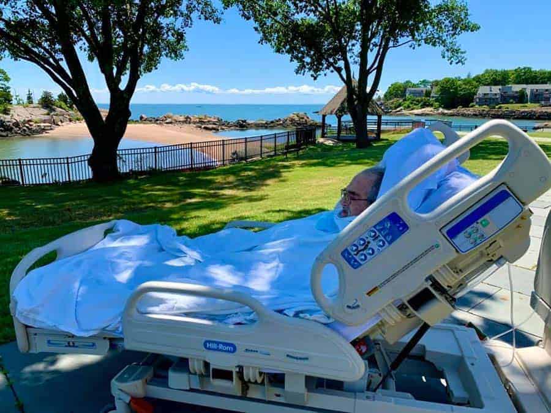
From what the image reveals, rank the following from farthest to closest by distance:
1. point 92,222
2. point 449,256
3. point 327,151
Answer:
point 327,151 → point 92,222 → point 449,256

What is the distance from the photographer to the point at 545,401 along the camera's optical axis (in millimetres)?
2199

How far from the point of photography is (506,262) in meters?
2.10

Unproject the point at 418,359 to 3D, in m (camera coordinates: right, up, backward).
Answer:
(0.94, -1.01, -2.77)

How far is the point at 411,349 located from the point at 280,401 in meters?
0.83

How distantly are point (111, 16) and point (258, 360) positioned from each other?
14614mm

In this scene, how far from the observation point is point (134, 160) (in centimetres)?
1762

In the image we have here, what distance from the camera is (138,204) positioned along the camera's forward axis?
1028cm

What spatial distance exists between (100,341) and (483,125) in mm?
2296

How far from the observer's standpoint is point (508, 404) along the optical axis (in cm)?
213

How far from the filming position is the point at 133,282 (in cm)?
264

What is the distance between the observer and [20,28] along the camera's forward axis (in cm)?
1309

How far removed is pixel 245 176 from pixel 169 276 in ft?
38.1

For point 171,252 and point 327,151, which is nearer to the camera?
point 171,252

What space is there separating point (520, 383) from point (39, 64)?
15341 millimetres

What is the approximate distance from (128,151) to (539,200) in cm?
1813

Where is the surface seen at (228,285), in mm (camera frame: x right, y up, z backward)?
(-288, -486, -2580)

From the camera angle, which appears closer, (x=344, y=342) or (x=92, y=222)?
(x=344, y=342)

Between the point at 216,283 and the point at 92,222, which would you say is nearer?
the point at 216,283

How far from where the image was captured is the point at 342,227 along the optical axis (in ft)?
9.63

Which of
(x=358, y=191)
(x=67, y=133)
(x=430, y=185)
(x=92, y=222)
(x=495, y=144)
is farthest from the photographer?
(x=67, y=133)

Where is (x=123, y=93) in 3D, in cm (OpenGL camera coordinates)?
(-511, 380, -1415)

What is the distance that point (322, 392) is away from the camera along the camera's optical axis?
219 centimetres
